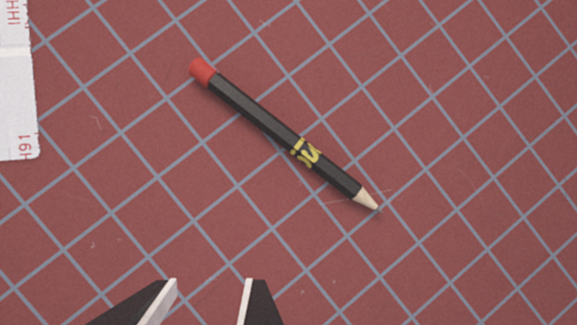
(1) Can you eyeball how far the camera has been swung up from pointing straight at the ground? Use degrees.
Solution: 9°.
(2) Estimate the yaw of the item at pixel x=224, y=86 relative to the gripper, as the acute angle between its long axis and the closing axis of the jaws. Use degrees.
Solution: 37°.
